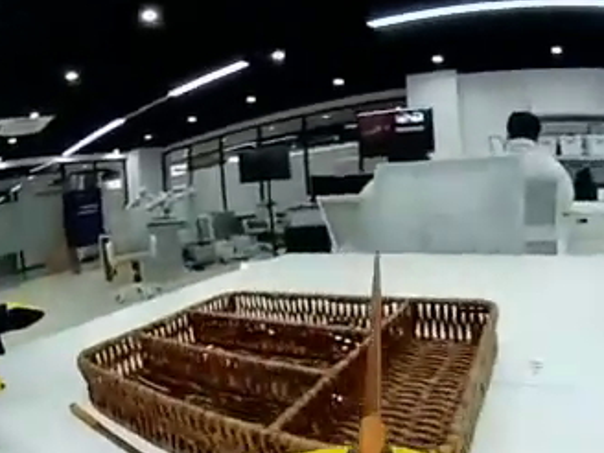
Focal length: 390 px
Euclidean distance the surface at (431,385) to the surface at (376,131) ... 301 centimeters
depth reading for the surface at (242,367) ... 31 centimeters
the surface at (376,131) depth beyond the surface at (582,243) ... 103 centimeters
straight-line distance the surface at (190,387) to the surface at (582,243) ... 262 centimeters
depth to the surface at (459,194) ... 98 centimeters
depth to the surface at (190,387) ... 34 centimeters
depth of the surface at (431,385) ... 29 centimeters
estimated depth of the surface at (131,337) ... 39 centimeters
